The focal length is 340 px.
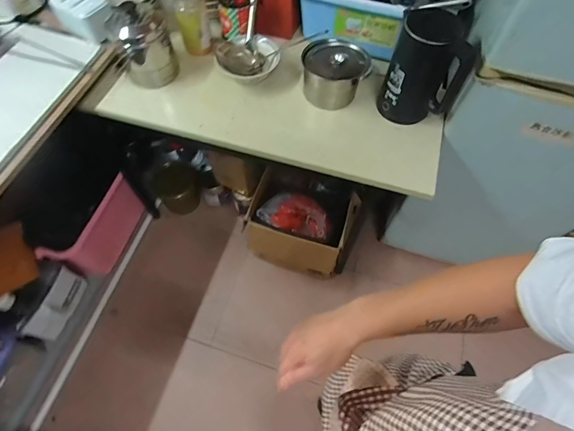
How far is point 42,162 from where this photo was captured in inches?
47.20

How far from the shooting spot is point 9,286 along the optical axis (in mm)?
1116

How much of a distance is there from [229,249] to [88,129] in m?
0.764

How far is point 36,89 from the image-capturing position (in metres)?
0.989

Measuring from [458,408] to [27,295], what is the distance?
54.22 inches

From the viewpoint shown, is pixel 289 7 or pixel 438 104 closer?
pixel 438 104

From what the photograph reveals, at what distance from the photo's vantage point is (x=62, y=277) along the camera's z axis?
131.2 cm

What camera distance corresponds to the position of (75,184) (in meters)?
1.299

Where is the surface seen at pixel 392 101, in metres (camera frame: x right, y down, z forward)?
(0.287, -0.309, 0.917)

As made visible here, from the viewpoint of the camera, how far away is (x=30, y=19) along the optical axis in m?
1.053

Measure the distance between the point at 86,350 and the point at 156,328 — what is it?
0.292 m

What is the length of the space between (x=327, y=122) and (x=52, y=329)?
1.292 metres

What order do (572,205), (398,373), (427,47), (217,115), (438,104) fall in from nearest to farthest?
(398,373) < (427,47) < (438,104) < (217,115) < (572,205)

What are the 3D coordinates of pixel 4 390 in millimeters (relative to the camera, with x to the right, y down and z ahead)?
(-1001, 617, 1198)

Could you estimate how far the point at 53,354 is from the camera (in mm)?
1342

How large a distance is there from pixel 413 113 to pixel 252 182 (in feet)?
2.373

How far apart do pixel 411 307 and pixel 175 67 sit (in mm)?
956

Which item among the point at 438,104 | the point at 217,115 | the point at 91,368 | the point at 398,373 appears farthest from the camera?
the point at 91,368

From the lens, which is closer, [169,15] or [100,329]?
[169,15]

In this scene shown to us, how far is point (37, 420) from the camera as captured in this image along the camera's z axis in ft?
4.191

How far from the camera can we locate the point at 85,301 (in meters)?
1.414

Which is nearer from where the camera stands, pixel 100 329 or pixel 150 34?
pixel 150 34

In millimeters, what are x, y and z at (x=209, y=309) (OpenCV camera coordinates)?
(-335, 404, 1461)
